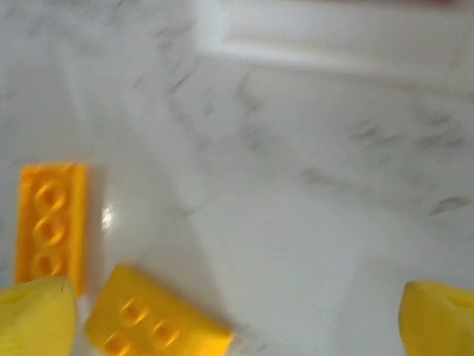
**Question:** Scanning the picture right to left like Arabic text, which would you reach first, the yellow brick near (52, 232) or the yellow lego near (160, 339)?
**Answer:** The yellow lego.

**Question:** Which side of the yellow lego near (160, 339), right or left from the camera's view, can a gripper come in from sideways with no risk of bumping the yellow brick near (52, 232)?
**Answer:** Right.

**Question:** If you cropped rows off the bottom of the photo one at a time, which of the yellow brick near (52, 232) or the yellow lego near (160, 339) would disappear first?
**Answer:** The yellow lego.

